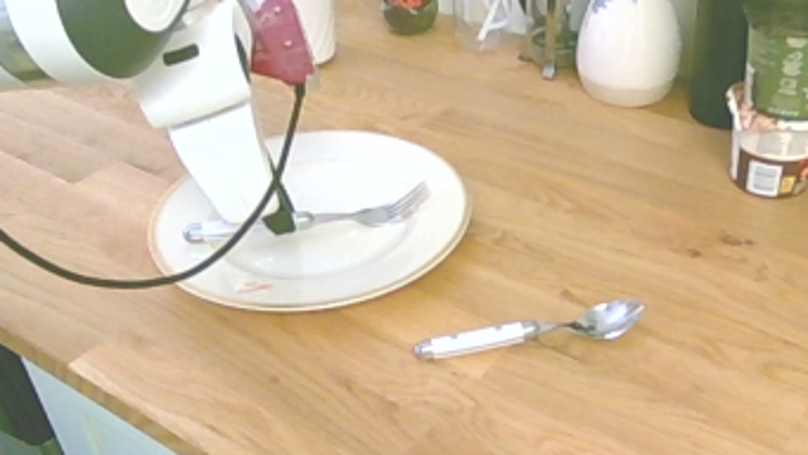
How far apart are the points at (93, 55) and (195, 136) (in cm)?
10.5
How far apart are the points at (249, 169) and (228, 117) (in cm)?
3.4
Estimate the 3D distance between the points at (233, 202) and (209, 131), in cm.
4.9
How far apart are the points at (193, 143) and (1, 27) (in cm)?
13.0
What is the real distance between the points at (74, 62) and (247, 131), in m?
0.12
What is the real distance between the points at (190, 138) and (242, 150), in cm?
3.1
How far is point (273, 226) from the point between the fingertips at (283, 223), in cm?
1.5
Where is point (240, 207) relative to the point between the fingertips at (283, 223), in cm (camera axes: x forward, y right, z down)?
-14.9, 0.8, -0.2
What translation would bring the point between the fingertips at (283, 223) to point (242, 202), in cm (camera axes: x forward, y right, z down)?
-15.0, 1.0, -0.4
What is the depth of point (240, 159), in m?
0.57
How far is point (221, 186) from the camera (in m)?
0.58
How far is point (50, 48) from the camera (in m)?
0.46
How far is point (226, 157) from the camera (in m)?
0.57
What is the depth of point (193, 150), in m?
0.56
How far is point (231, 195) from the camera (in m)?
0.58
